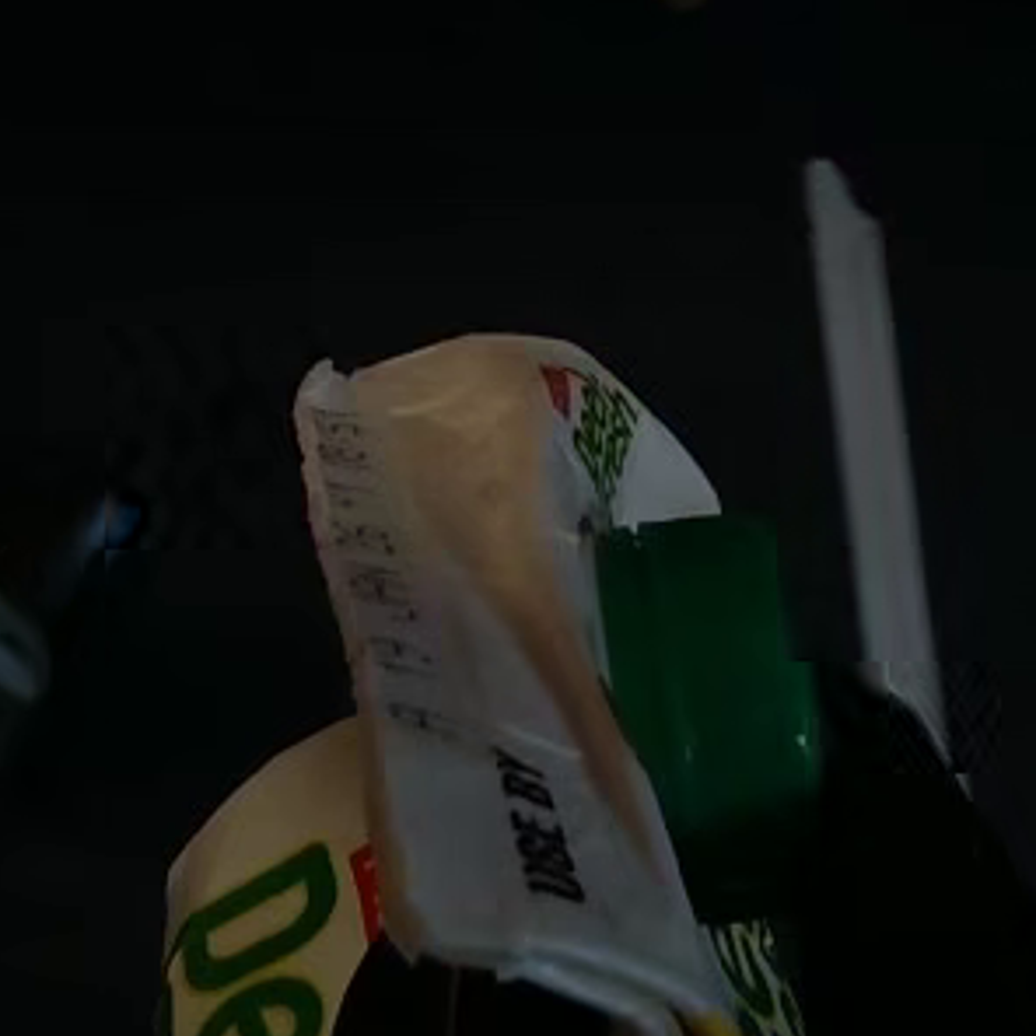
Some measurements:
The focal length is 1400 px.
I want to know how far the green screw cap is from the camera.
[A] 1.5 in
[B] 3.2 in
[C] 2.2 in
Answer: B
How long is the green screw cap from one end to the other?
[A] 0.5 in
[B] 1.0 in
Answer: B
